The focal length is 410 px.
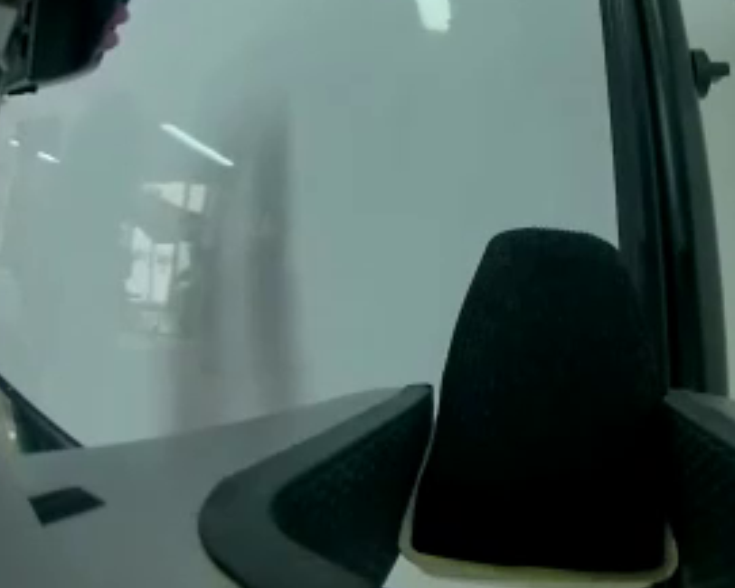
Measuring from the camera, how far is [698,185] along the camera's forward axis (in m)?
0.12

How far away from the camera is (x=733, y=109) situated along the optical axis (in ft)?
0.96

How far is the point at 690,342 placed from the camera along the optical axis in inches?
5.01

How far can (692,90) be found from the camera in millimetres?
118

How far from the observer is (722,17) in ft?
0.96

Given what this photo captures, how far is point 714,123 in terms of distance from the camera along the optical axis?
311 mm

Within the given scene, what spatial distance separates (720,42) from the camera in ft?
0.98
